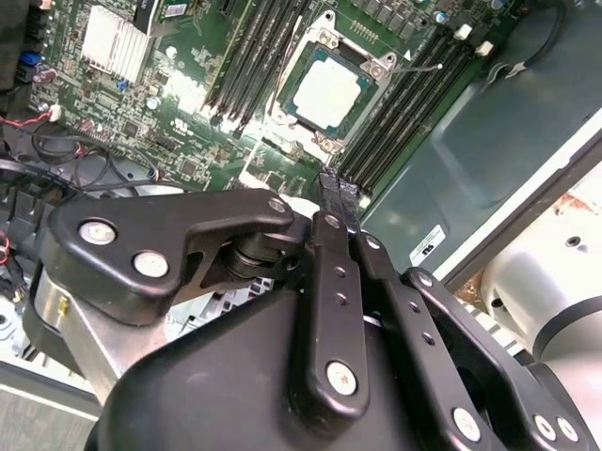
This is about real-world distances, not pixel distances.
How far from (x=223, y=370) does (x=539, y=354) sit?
35.6 cm

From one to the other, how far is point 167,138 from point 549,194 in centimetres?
28.6

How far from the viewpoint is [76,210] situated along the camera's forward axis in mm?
72

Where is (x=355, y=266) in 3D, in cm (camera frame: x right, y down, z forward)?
(1.5, 1.1, 10.0)

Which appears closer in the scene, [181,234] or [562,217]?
[181,234]

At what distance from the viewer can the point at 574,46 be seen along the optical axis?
0.662 ft

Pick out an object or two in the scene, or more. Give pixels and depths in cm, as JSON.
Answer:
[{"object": "pale silver square", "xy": [325, 88], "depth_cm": 29.1}]

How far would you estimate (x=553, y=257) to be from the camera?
0.344 meters

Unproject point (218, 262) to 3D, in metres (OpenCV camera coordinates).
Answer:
(-0.024, 0.011, 0.110)

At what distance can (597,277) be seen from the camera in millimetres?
320

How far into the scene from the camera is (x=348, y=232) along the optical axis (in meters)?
0.137

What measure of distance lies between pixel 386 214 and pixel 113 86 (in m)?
0.252

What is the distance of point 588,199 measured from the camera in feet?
1.163

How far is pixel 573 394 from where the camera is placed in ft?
0.913

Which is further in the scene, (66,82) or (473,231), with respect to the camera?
(66,82)

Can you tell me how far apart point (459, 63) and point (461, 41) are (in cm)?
1.6

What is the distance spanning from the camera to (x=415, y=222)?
0.887 ft

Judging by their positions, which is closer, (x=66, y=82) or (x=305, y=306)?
(x=305, y=306)
